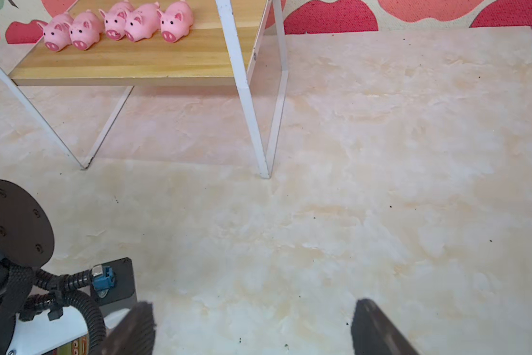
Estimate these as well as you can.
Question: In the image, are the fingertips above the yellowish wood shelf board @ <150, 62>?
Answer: no

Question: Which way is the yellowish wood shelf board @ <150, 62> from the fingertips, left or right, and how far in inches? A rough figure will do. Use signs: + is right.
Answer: -4

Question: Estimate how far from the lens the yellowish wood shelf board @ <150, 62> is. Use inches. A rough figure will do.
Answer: 13

